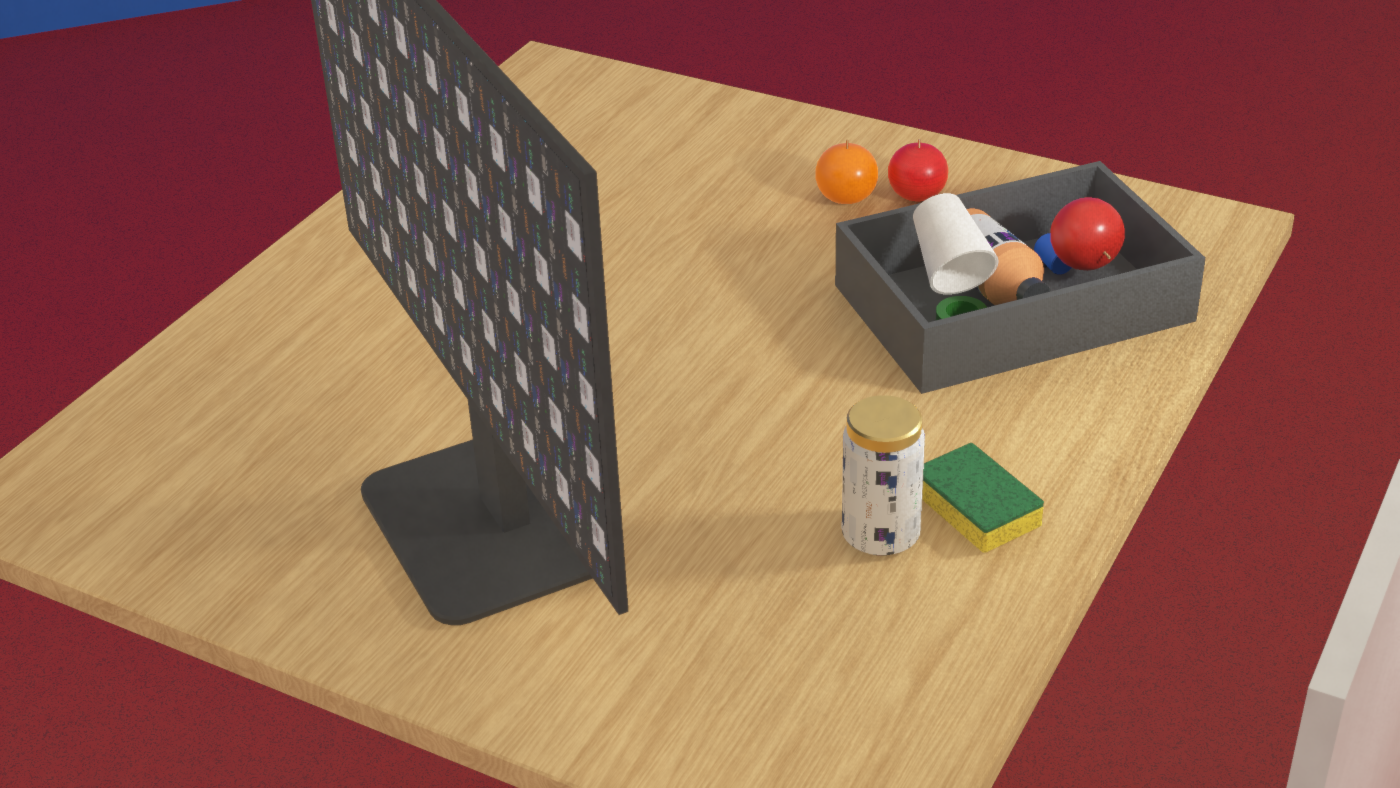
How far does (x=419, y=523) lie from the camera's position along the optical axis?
5.664ft

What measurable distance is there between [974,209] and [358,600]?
751mm

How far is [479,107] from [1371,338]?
7.087 ft

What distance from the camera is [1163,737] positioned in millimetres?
2482

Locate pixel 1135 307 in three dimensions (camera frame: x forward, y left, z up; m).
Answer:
(1.907, -0.420, 0.083)

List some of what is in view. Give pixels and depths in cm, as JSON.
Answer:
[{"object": "sponge", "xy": [980, 497], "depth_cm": 170.1}, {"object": "monitor", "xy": [487, 306], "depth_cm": 150.2}]

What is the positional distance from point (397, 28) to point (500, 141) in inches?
8.07

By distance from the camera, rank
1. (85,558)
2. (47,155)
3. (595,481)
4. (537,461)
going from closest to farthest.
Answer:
(595,481), (537,461), (85,558), (47,155)

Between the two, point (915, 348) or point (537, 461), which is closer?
point (537, 461)

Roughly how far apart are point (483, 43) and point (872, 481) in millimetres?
2617

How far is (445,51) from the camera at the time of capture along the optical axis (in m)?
1.399

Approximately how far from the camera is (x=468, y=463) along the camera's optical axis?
1791mm

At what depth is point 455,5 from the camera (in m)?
4.203

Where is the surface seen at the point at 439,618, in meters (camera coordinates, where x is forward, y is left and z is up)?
(1.635, 0.215, -0.186)

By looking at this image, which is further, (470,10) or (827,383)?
(470,10)

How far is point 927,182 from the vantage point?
2.107 m

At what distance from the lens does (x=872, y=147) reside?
88.15 inches

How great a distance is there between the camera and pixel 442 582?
5.461 ft
